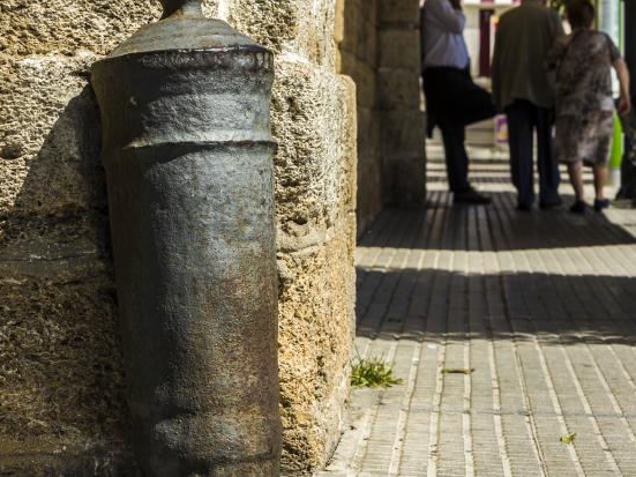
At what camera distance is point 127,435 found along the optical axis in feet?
15.3

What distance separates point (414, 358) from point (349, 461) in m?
2.21

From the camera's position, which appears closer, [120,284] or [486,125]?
[120,284]

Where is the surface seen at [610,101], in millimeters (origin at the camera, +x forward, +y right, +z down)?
(14605, 2506, -1179)

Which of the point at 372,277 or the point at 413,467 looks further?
the point at 372,277

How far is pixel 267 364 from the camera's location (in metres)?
4.40

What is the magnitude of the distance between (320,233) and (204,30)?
0.84m

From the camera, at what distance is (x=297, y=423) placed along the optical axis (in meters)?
4.79

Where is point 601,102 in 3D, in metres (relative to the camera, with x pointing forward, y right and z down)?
(14.56, 2.43, -1.17)

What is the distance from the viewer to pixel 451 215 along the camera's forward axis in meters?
15.7

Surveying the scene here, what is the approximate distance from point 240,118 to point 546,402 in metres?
2.35

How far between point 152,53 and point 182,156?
0.27 m

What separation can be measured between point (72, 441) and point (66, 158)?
0.78 meters

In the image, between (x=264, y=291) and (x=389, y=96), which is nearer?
(x=264, y=291)

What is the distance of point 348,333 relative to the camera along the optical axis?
5.83 m

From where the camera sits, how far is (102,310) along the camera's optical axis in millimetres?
4639

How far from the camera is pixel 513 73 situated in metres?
15.2

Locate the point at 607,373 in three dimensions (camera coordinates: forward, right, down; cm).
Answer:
(686, 117, 54)

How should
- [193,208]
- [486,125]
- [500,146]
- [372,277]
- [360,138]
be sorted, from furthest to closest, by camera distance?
[486,125], [500,146], [360,138], [372,277], [193,208]

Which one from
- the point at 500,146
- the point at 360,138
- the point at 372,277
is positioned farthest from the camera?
the point at 500,146

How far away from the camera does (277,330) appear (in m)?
4.53

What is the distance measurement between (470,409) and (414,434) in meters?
0.55

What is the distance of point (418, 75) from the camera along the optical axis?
16.8 meters
